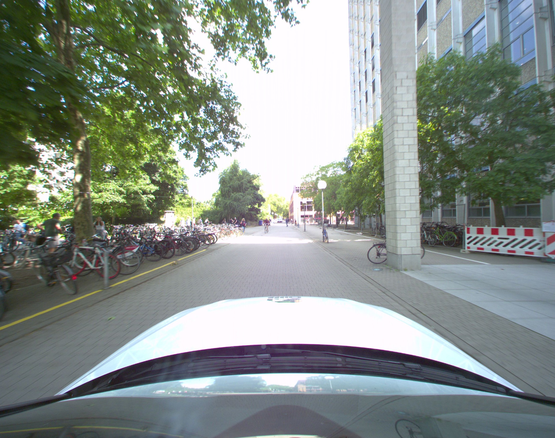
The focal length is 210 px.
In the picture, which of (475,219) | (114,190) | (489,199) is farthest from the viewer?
(114,190)

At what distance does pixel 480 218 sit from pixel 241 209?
95.2 ft

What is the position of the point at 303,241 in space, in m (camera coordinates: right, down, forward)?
(1.55, 1.64, 14.61)

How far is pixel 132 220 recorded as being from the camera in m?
26.4

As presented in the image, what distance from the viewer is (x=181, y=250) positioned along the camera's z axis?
9.02 m

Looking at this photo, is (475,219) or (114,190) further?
(114,190)

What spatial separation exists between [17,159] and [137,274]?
3728 mm

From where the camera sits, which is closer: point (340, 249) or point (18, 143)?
point (18, 143)

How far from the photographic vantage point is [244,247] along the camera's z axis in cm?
1158

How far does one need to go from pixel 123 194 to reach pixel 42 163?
19.3 metres

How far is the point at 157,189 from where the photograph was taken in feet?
77.8

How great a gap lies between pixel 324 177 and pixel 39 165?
4220 cm

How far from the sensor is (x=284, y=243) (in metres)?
13.5

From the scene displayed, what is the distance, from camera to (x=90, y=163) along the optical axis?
7.47m

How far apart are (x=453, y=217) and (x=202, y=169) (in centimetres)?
2058

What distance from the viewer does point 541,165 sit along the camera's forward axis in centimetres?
613

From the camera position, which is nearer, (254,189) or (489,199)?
(489,199)

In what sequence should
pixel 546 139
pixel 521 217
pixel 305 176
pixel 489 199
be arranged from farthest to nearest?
pixel 305 176 > pixel 521 217 > pixel 489 199 > pixel 546 139

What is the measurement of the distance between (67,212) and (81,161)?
19.1 metres

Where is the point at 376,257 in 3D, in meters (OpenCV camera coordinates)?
(3.49, 1.45, 7.59)

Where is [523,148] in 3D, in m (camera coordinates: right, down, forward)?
(8.04, -2.28, 6.90)

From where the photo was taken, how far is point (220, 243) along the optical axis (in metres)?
13.7

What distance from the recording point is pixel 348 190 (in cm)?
1422
